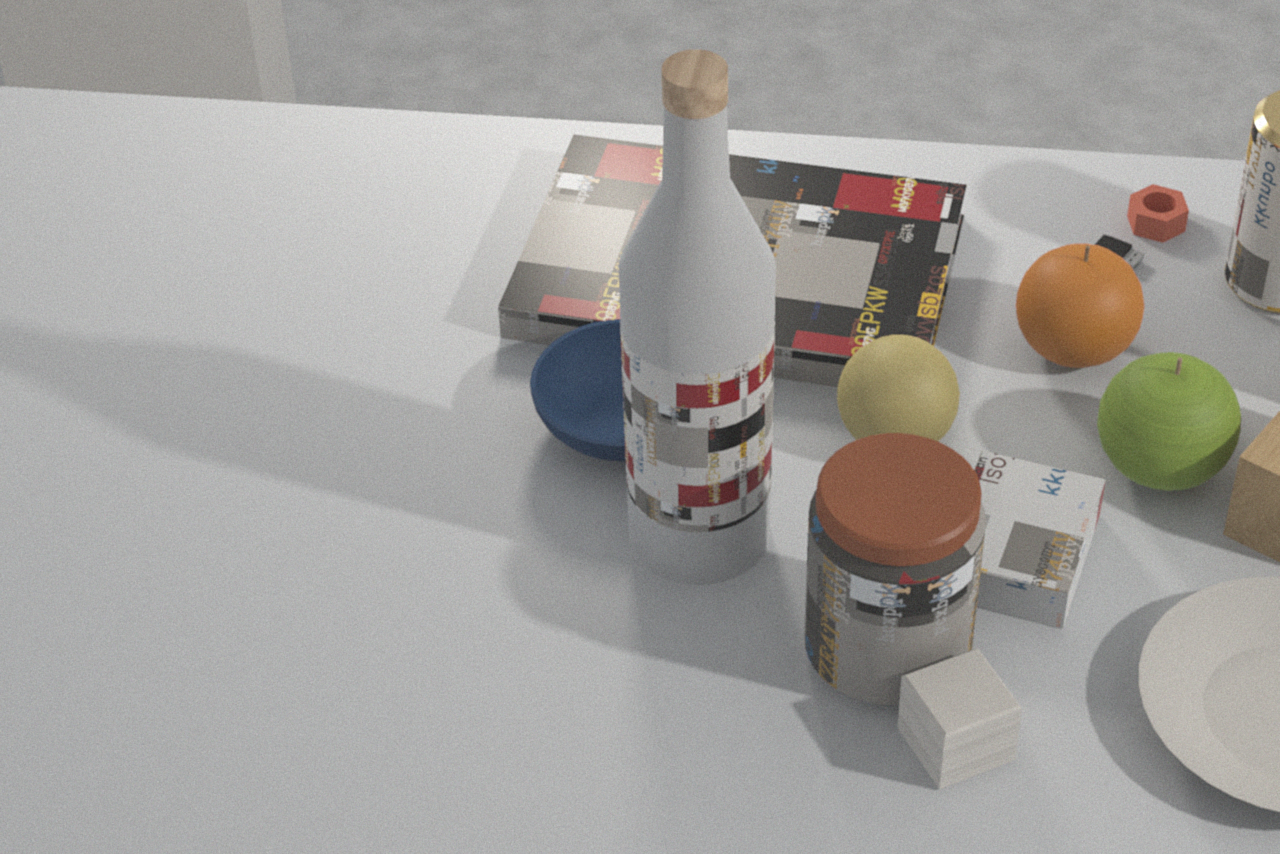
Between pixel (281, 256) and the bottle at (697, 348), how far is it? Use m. 0.41 m.
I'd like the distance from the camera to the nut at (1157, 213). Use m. 1.42 m.
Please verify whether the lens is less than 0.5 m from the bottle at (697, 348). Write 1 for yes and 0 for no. 0
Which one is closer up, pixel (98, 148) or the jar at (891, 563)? The jar at (891, 563).
